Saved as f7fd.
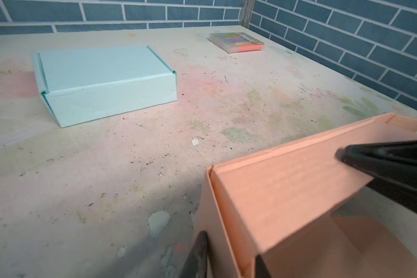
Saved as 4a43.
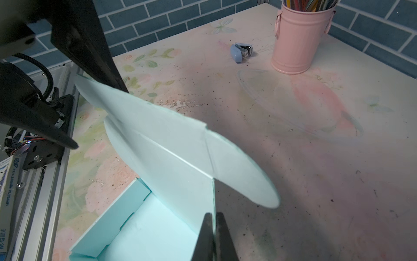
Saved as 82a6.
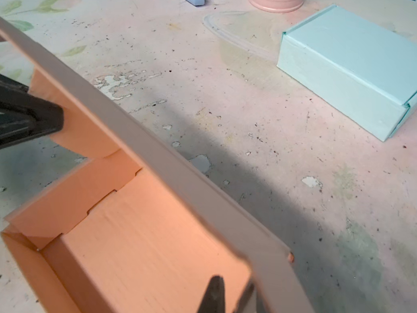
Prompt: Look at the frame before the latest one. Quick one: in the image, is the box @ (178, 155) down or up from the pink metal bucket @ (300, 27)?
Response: Down

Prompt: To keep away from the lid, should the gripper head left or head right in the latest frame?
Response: Left

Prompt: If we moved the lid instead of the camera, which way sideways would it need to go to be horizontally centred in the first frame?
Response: Right

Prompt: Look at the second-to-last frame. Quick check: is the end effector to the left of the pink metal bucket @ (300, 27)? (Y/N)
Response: Y

